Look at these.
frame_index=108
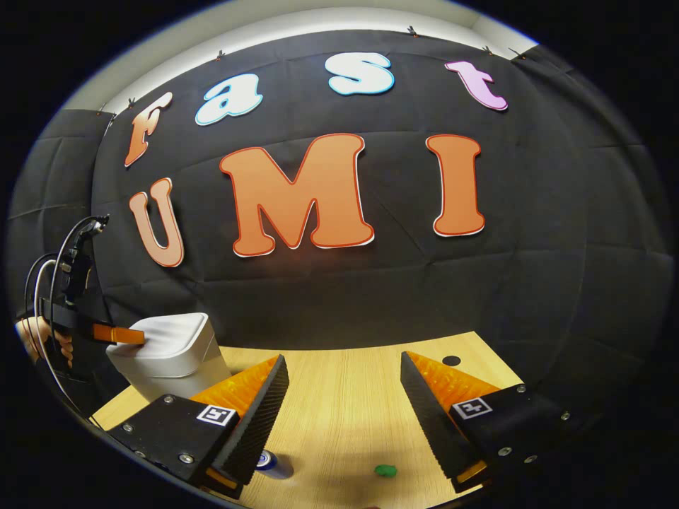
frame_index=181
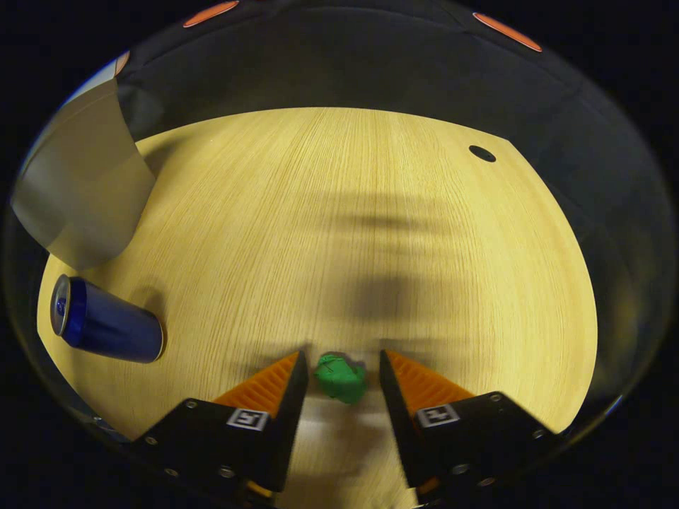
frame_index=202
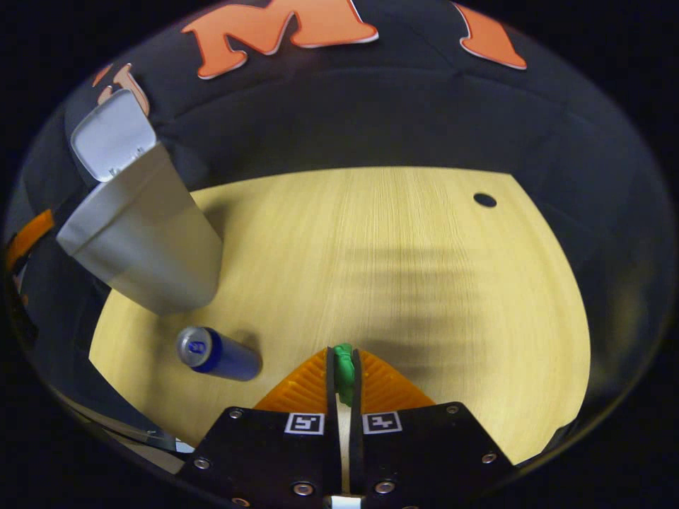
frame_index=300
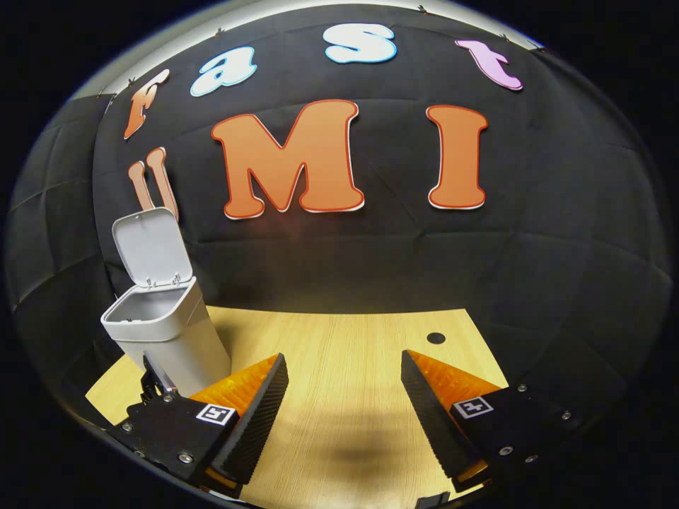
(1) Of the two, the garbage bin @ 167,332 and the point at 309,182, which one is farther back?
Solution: the point at 309,182
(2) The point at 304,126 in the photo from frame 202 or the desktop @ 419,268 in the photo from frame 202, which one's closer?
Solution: the desktop @ 419,268 in the photo from frame 202
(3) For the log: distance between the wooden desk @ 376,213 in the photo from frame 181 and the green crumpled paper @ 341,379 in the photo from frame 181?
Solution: 16.1 cm
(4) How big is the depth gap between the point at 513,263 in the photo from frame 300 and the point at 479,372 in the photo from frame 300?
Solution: 9.9 cm
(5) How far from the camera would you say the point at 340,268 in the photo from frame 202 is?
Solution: 32.3 cm
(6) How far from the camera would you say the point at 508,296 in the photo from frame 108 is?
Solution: 56.4 cm
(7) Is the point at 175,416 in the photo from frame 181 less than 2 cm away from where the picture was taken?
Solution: no
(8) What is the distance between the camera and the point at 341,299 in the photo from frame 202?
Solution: 29.2 cm
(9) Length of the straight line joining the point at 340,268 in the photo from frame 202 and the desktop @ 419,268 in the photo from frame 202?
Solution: 10.8 cm
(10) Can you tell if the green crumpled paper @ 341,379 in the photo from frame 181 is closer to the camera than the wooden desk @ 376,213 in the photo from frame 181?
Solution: yes
